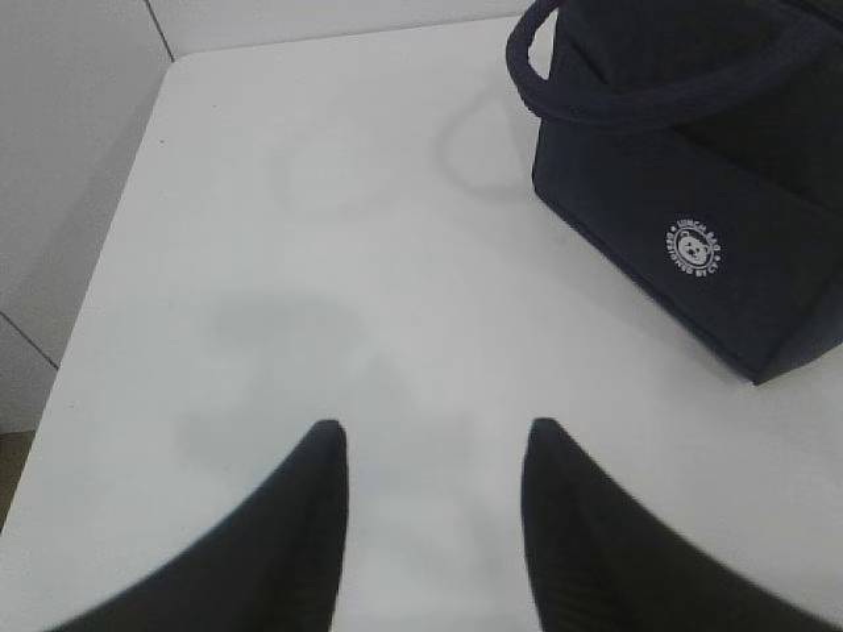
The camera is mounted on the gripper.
* **fingertip plane to the small white round logo:** 9.5 inches.
* **lateral correction for the small white round logo:** Right.
